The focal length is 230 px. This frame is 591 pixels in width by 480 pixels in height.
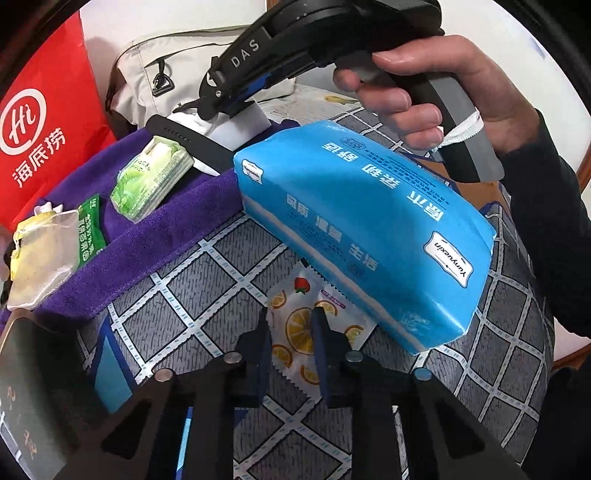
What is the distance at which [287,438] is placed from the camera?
0.090 metres

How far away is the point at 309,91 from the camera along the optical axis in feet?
1.250

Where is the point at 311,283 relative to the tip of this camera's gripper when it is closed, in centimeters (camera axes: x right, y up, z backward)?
(1.2, 1.8, -1.0)

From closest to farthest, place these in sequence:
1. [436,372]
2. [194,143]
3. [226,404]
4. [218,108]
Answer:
1. [226,404]
2. [436,372]
3. [218,108]
4. [194,143]

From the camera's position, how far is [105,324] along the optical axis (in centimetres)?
11.5

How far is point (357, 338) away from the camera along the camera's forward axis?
12.0 centimetres

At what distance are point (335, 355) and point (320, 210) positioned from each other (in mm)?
64

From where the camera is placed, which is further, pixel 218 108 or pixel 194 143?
pixel 194 143

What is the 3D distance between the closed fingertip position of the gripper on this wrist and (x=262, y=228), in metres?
0.070

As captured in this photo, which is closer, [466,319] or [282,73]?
[466,319]

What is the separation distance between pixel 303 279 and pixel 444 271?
85mm

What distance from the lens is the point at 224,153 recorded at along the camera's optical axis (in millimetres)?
170

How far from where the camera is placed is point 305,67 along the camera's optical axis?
0.147 metres

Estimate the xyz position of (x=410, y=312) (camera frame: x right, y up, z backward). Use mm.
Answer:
(54, -26, -92)

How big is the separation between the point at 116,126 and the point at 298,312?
384mm

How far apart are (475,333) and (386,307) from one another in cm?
9.0

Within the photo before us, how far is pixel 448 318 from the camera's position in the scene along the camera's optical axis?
7.4 centimetres

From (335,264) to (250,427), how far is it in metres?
0.100

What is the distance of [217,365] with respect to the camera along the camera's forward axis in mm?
72

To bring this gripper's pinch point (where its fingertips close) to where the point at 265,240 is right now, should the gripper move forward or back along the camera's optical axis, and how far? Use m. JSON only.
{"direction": "forward", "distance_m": 0.029}

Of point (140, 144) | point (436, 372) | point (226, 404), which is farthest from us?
point (140, 144)

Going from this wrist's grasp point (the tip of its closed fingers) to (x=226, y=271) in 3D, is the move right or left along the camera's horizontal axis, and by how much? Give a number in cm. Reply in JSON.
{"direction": "left", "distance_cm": 4.2}

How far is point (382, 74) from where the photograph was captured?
0.290 feet

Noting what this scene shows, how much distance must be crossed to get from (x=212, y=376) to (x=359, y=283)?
0.081 metres

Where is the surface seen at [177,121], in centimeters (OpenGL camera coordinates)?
(-11.0, 13.1, -17.2)

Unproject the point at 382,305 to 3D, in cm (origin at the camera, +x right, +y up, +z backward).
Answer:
(4.6, -2.4, -10.6)

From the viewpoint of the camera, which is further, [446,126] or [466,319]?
[446,126]
